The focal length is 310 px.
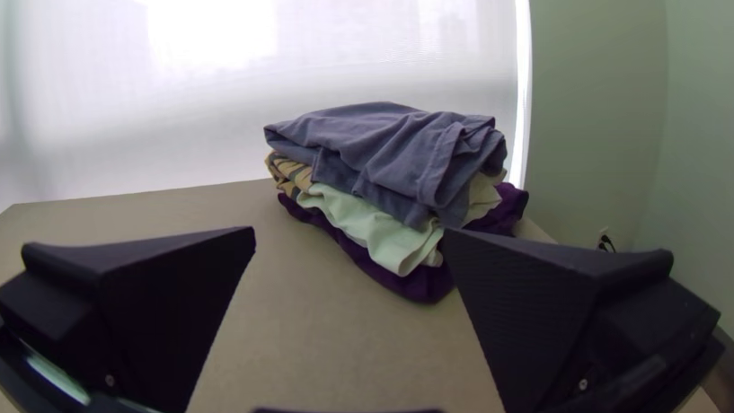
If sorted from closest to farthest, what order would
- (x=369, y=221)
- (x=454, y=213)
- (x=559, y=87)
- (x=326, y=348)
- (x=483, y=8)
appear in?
(x=326, y=348), (x=454, y=213), (x=369, y=221), (x=483, y=8), (x=559, y=87)

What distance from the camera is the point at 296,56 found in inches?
21.01

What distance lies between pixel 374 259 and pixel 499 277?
0.710 ft

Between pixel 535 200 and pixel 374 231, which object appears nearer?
pixel 374 231

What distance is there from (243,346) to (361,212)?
0.574ft

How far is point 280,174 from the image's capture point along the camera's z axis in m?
0.407

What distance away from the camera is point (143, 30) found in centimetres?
42.7

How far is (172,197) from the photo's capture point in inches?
19.25

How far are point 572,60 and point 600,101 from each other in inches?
7.87

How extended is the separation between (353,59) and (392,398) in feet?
1.864

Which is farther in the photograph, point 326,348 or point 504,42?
point 504,42

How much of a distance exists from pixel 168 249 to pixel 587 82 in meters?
0.983

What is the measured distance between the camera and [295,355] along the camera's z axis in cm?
21.7

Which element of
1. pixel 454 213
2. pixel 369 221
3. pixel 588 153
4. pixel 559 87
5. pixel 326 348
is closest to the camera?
pixel 326 348

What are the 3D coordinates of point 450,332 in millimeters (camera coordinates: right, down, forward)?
(67, 104, 229)

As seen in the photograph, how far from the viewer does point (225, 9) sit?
0.458 m

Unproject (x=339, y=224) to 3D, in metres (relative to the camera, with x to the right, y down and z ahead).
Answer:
(-0.029, 0.020, 0.326)

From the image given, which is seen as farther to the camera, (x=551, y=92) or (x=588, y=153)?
(x=588, y=153)

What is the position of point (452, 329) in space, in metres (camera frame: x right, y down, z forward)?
(0.069, 0.102, 0.232)

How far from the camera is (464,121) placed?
319mm

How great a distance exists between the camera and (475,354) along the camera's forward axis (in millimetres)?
206

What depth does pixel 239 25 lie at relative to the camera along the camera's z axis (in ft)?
1.576

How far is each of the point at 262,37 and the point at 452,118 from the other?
0.413m
